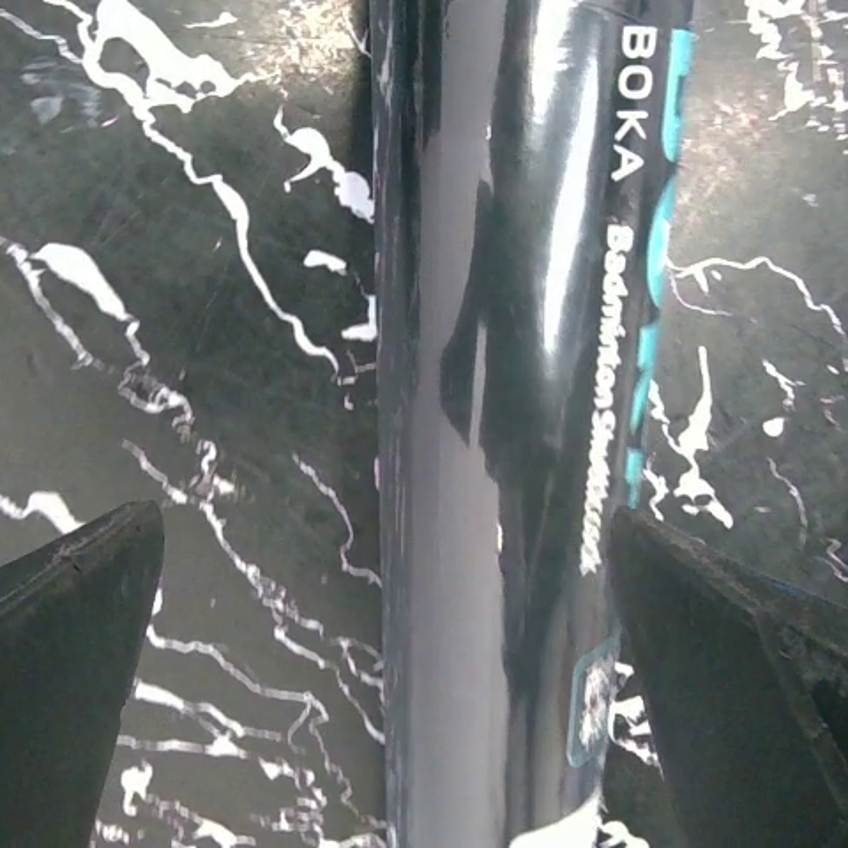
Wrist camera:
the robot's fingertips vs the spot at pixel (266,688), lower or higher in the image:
higher
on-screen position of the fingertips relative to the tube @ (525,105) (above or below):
below
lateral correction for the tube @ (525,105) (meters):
right: 0.026
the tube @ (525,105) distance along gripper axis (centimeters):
5.3
